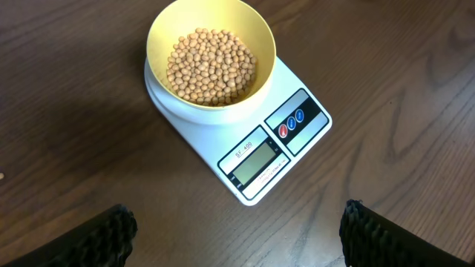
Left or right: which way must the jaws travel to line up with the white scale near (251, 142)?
right

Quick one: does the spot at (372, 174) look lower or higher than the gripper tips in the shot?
Higher.

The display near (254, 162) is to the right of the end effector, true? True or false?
True.

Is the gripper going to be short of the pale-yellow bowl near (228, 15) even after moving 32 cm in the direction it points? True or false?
False.

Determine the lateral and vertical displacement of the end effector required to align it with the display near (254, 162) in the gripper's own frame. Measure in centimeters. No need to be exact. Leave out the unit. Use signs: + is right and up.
2, -7

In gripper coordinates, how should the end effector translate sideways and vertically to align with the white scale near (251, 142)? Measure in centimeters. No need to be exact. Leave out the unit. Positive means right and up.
1, -5

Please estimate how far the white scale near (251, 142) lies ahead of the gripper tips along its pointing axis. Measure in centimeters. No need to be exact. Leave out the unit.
17

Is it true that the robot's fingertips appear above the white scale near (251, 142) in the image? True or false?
False.

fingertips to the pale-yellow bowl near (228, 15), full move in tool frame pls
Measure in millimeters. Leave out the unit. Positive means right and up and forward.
-12, 73, 212

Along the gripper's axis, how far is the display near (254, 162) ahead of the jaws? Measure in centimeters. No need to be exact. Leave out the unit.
16

